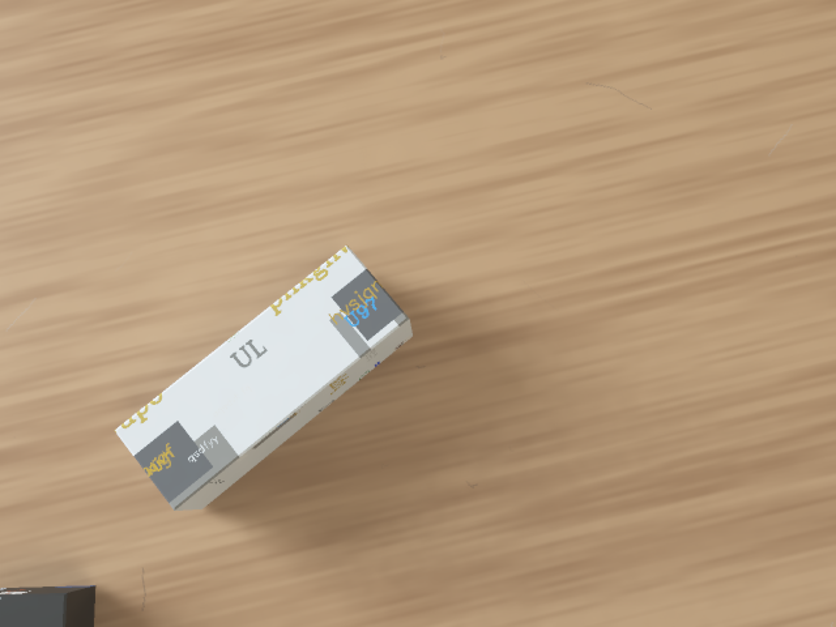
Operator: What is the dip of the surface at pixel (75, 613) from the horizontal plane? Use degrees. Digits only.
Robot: 90
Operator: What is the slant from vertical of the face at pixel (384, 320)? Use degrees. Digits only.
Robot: 90
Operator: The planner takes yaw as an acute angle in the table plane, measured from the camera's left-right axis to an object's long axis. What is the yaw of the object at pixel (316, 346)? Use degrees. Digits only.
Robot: 40
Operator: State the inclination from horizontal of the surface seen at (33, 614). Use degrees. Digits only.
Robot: 0
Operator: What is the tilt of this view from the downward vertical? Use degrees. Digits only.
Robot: 12
